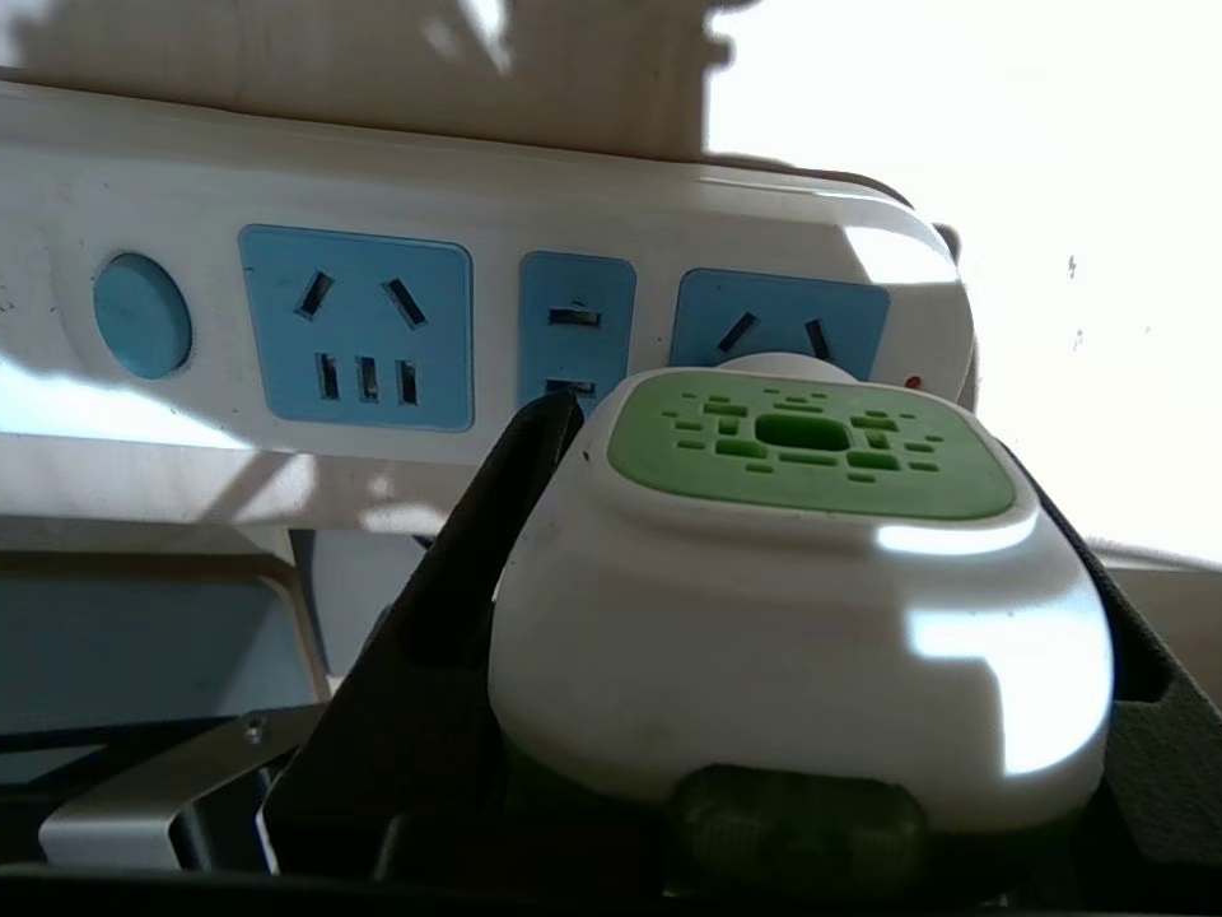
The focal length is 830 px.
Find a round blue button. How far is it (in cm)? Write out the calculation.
Position in the image: (140, 316)
Opposite edges: (113, 258), (170, 373)
Apparent span = √((170 − 113)² + (373 − 258)²) = 128 px
Actual span ≈ 2.2 cm
Depth = focal length × actual span ÷ apparent span = 830 × 2.2 ÷ 128 = 14.3 cm
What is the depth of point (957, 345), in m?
0.153
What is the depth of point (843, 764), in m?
0.067
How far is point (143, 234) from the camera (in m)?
0.139
